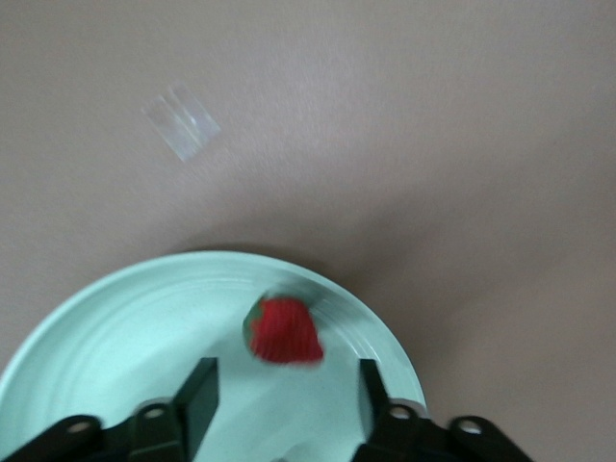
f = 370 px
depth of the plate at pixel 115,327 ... 17.3 cm.
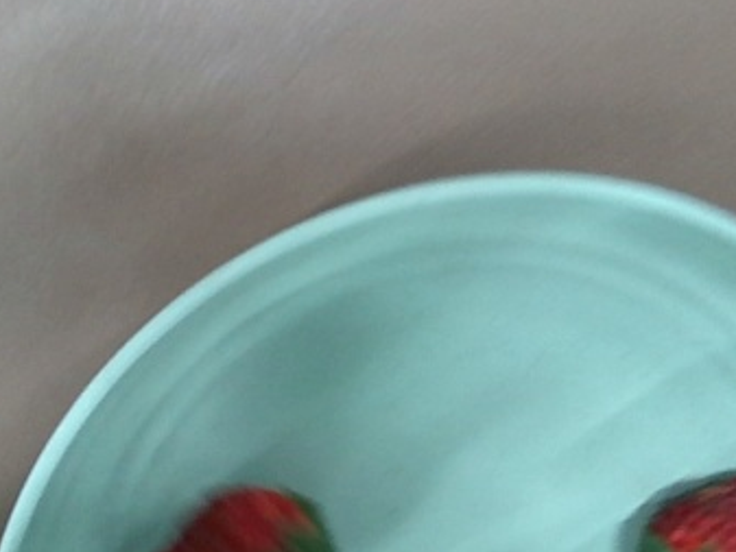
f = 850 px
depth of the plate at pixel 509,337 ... 17.6 cm.
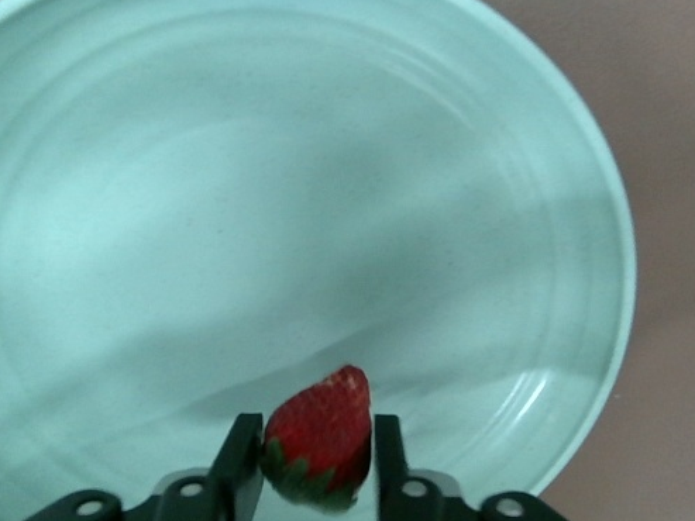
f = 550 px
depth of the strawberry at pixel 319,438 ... 14.2 cm.
